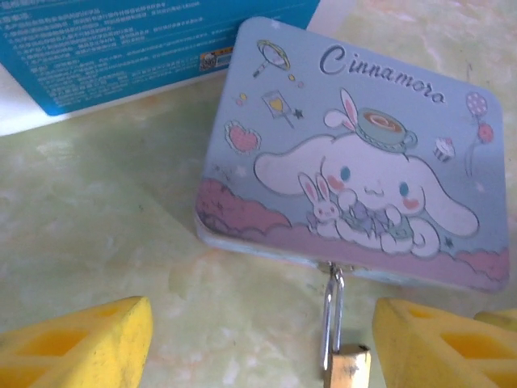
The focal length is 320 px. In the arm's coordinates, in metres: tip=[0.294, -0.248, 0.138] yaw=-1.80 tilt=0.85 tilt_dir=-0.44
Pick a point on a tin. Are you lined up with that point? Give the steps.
Tin: at (355, 162)
Going straight down, the gripper lands at: (219, 294)
Error right in the image ≈ 0.061 m
Error up in the image ≈ 0.069 m
Image right, in the arm's axes = (cos(yaw), sin(yaw)) = (cos(-1.80), sin(-1.80)) = (-0.227, -0.974)
Image up, in the arm's axes = (-sin(yaw), cos(yaw)) = (0.974, -0.227)
Move = error right * image right + error up * image up = 0.061 * (-0.227, -0.974) + 0.069 * (0.974, -0.227) = (0.053, -0.075) m
Target = tip + move = (0.294, -0.248) + (0.053, -0.075) = (0.347, -0.323) m
Distance to move = sqrt(0.053^2 + (-0.075)^2) = 0.092 m
Lined up (within 0.02 m)? 0.092 >= 0.02, so no
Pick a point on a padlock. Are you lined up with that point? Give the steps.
Padlock: at (346, 368)
Going straight down, the gripper lands at: (219, 294)
Error right in the image ≈ 0.080 m
Error up in the image ≈ -0.043 m
Image right, in the arm's axes = (cos(yaw), sin(yaw)) = (cos(-1.80), sin(-1.80)) = (-0.227, -0.974)
Image up, in the arm's axes = (-sin(yaw), cos(yaw)) = (0.974, -0.227)
Move = error right * image right + error up * image up = 0.080 * (-0.227, -0.974) + (-0.043) * (0.974, -0.227) = (-0.060, -0.068) m
Target = tip + move = (0.294, -0.248) + (-0.060, -0.068) = (0.234, -0.316) m
Distance to move = sqrt((-0.060)^2 + (-0.068)^2) = 0.091 m
Lined up (within 0.02 m)? 0.091 >= 0.02, so no
